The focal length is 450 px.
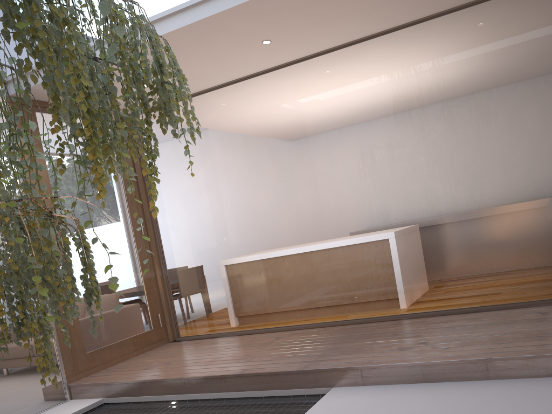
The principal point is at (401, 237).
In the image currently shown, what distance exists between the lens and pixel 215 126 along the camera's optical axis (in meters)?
4.46

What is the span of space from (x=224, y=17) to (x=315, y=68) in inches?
41.4

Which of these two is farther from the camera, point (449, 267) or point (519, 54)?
point (449, 267)

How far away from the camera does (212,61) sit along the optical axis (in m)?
3.80

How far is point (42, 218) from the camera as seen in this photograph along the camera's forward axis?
1549 mm

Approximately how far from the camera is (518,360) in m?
2.61

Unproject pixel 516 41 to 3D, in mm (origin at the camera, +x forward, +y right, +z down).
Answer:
(3493, 839, -1509)

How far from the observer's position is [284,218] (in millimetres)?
4325

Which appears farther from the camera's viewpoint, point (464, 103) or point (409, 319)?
point (409, 319)

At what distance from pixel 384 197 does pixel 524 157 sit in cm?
122

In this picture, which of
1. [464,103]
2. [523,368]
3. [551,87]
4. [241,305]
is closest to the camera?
[523,368]

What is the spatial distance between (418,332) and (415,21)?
2.51 m

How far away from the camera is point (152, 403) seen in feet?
11.6

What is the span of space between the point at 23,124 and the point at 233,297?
3.36 meters

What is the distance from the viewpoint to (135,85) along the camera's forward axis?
4.92ft

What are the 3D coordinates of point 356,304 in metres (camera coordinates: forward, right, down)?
(4.18, -0.43, 0.61)

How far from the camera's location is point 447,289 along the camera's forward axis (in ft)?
12.7

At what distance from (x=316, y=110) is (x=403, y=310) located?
198cm

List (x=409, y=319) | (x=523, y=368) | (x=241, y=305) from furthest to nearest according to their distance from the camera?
(x=241, y=305) → (x=409, y=319) → (x=523, y=368)

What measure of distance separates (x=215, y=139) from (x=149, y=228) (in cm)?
124

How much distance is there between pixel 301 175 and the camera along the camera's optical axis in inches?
166

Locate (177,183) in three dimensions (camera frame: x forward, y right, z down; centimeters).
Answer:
(469, -235, -56)
